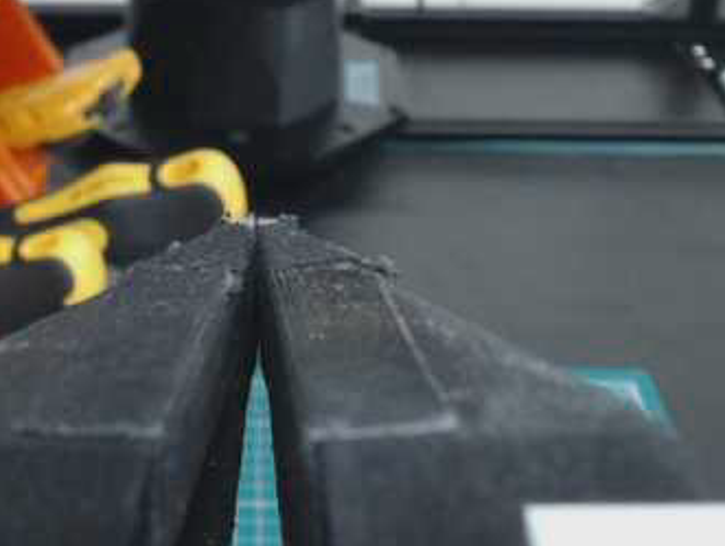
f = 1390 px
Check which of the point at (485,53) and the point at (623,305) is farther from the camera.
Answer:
the point at (485,53)
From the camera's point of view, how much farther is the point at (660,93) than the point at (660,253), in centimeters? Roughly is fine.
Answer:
around 15 centimeters
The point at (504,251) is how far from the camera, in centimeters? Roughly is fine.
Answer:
around 62 centimeters
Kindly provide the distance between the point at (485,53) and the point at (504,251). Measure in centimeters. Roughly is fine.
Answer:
around 22 centimeters
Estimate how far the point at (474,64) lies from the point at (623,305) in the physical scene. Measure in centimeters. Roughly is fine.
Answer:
around 25 centimeters
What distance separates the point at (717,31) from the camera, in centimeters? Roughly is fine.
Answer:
around 85 centimeters
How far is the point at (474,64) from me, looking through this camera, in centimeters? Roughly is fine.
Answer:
around 79 centimeters
